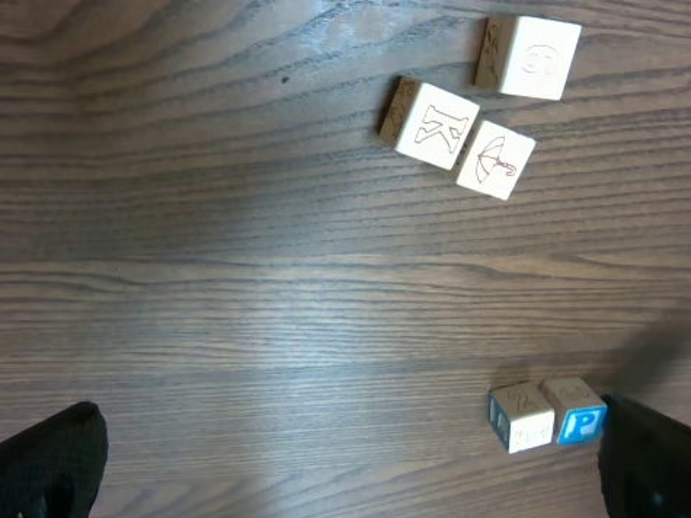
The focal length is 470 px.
The arm's lateral step to align the jaws with the pale block @ (426, 125) is 1.3 inches to the right.
To aim directly at the pale block @ (426, 125), the end effector must shift, in its own camera frame, up.
For the fingers to line up with the blue-P block @ (582, 424), the hand should shift 6.1 inches to the right.
The forward offset of the blue-P block @ (582, 424) from the gripper's fingertips along the approach axis is 6.3 inches.
